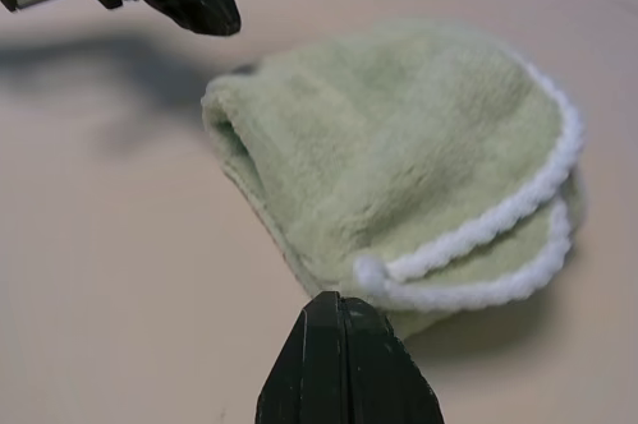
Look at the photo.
the towel at 394,171 z-depth - 0.187 m.
the towel at 394,171 width (real) - 0.130 m.
